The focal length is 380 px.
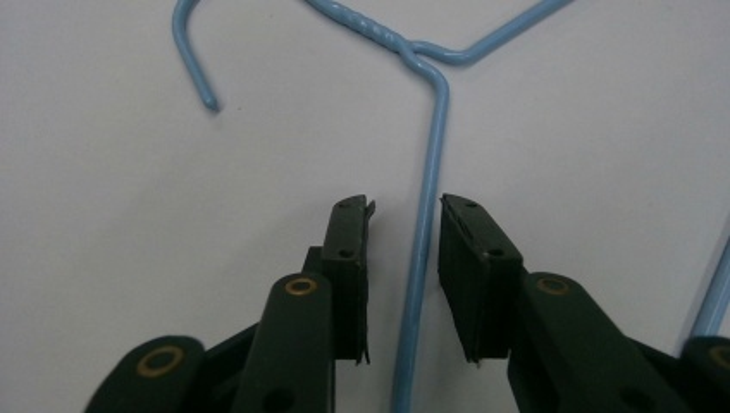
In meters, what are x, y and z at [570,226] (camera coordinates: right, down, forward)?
(0.062, 0.006, 0.112)

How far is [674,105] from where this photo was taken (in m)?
0.122

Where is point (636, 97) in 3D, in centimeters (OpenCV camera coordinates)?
(9.0, -3.6, 12.3)

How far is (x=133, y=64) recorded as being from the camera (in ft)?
0.427

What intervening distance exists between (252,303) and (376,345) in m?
0.037

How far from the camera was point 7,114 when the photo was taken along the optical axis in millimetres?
126

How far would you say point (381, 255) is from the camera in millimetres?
110

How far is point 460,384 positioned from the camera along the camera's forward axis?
10.1 centimetres

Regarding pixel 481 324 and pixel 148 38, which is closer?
pixel 481 324

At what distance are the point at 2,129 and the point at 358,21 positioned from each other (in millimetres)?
126

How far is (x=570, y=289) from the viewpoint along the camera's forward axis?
60 mm

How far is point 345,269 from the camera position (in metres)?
0.072

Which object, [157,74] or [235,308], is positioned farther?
[157,74]

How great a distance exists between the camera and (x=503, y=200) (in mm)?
114

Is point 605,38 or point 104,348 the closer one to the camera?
point 104,348

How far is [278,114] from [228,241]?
0.044m

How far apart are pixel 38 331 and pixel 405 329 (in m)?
0.105

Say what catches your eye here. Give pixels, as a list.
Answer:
- wire [426,233]
